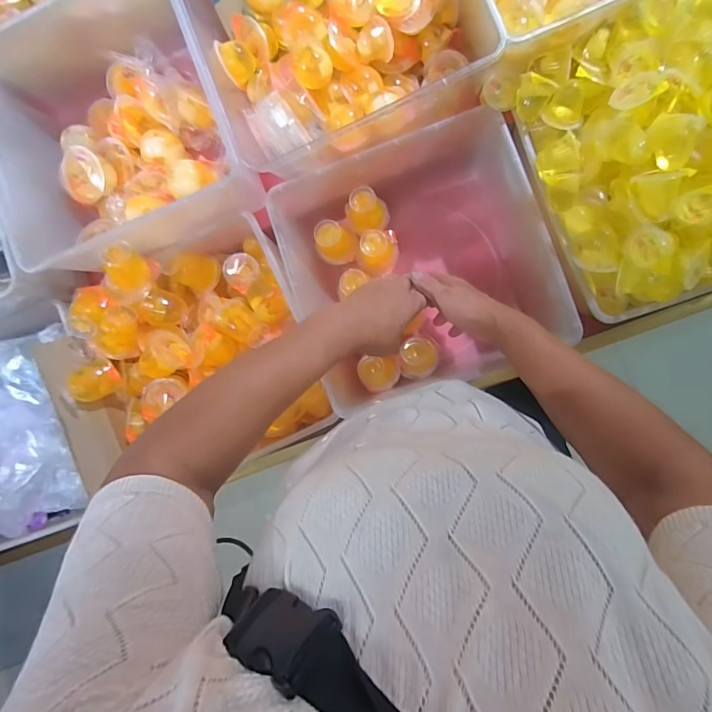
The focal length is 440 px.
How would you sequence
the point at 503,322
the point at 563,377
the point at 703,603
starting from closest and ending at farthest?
the point at 703,603, the point at 563,377, the point at 503,322

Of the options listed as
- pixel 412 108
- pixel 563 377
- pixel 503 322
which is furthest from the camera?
pixel 412 108

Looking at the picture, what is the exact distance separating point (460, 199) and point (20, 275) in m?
0.573

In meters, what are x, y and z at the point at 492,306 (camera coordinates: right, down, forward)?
(0.147, -0.053, 0.457)

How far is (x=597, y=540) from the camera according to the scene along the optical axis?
0.741 ft

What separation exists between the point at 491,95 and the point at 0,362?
0.730m

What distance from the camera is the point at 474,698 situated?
0.185 metres

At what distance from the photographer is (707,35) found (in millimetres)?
379

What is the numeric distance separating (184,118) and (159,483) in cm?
50.5

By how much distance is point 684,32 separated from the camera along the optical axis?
398 mm

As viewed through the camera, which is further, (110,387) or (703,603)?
(110,387)

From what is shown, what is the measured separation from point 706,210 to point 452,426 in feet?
1.080

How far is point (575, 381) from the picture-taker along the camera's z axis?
0.389m

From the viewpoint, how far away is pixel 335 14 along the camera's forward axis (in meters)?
0.502

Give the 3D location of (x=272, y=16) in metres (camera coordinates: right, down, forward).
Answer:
(-0.100, -0.414, 0.527)

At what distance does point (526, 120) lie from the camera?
0.490m

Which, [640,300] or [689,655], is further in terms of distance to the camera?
[640,300]

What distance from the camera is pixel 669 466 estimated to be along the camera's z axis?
0.326 meters

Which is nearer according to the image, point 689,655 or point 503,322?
point 689,655

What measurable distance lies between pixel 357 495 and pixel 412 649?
0.278 ft

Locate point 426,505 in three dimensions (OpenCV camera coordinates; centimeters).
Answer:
(4.2, 8.7, 25.6)

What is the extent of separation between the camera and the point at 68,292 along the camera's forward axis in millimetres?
621

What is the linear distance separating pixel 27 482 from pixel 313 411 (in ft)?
1.232
